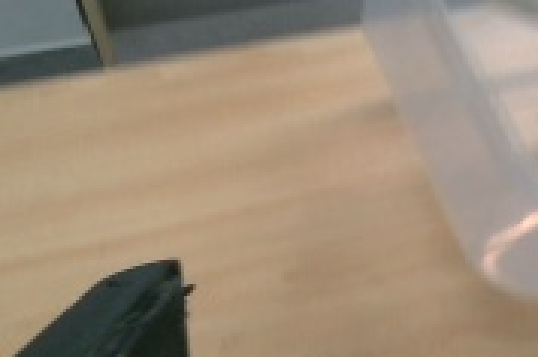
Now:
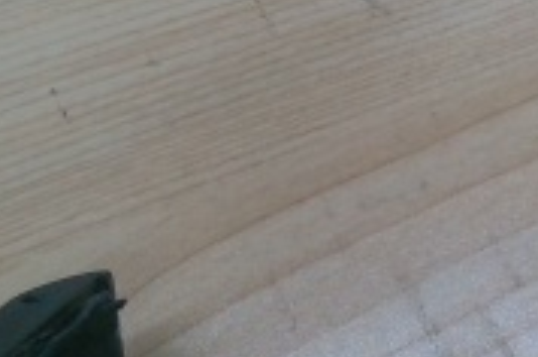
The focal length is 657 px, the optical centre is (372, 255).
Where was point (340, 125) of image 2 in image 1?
out of view
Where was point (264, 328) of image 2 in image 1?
out of view
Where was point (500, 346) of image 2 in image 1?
out of view
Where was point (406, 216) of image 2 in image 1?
out of view
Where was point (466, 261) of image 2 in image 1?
out of view
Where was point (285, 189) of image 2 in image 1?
out of view
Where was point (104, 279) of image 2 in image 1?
on the gripper
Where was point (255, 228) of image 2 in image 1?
out of view
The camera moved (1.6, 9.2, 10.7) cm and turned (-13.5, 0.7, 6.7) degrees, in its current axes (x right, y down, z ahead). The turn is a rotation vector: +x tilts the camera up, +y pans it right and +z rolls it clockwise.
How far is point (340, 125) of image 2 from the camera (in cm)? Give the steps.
Match in image 1: out of view, so can't triangulate
Depth ≈ 11.8 cm
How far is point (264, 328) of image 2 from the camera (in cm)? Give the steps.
Match in image 1: out of view, so can't triangulate
Depth ≈ 10.1 cm
